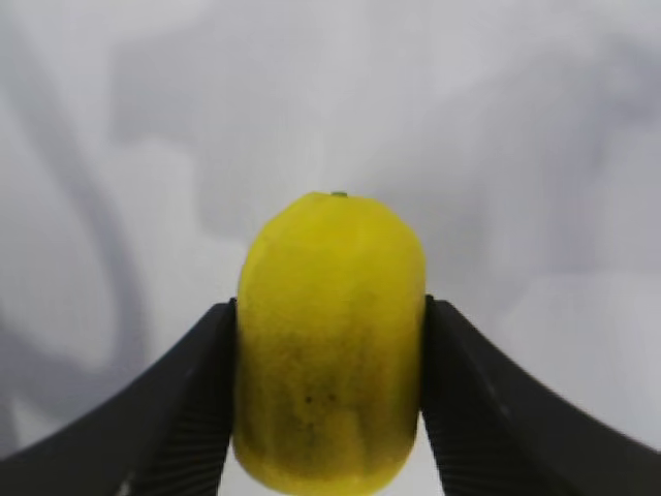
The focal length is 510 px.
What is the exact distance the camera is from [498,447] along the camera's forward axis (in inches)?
2.81

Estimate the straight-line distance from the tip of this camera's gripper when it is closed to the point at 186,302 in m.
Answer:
0.061

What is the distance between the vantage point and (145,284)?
0.535ft

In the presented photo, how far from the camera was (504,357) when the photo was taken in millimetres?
91

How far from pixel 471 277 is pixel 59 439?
0.388 ft

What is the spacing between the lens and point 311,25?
0.524 feet

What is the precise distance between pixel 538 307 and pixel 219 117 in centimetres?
11.5

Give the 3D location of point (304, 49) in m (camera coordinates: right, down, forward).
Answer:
(-0.009, -0.057, 0.160)

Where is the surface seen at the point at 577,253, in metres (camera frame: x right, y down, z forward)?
(0.073, 0.007, 0.153)

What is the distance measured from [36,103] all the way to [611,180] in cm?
18.2

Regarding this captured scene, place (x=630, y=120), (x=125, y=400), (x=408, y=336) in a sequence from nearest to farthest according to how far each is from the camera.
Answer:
(x=125, y=400), (x=408, y=336), (x=630, y=120)

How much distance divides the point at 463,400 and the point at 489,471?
15mm

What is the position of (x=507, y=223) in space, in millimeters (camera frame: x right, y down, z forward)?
(53, -2, 155)

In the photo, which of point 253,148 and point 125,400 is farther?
point 253,148

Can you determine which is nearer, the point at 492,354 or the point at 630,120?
the point at 492,354

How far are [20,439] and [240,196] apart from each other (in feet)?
0.351

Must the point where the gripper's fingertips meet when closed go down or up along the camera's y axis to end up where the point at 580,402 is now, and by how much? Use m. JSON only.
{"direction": "down", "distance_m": 0.026}

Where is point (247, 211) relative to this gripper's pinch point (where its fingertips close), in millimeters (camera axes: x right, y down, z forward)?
(-26, -31, 40)

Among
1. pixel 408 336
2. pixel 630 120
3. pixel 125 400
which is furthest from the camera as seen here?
pixel 630 120

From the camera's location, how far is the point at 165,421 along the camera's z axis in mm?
72

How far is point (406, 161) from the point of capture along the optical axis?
157 millimetres

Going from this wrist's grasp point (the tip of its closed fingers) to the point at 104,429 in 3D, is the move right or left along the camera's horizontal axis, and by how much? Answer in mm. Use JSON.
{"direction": "left", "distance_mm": 30}

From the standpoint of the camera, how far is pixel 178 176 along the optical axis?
163 mm

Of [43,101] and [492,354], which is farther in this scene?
[43,101]

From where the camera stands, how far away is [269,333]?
0.100 metres

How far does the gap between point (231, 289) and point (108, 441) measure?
0.094 m

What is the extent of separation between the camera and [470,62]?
6.13 inches
